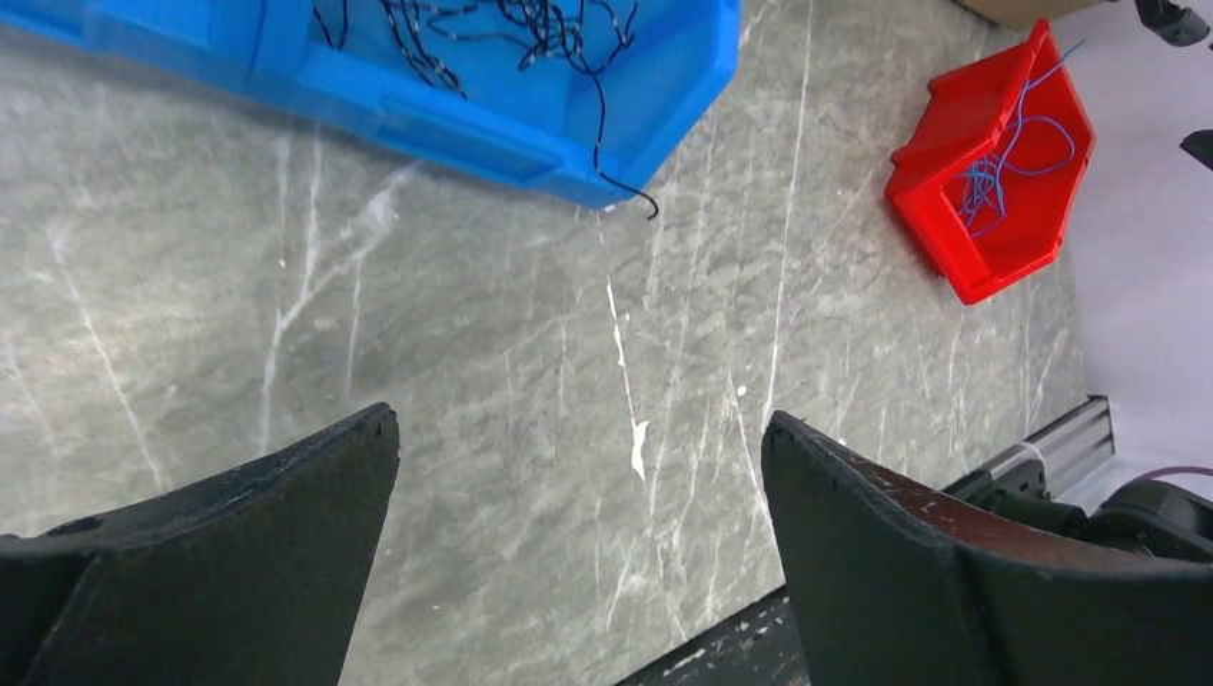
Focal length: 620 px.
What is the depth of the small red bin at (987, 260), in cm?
49.6
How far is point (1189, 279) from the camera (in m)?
0.61
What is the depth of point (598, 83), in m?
0.29
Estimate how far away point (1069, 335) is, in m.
0.65
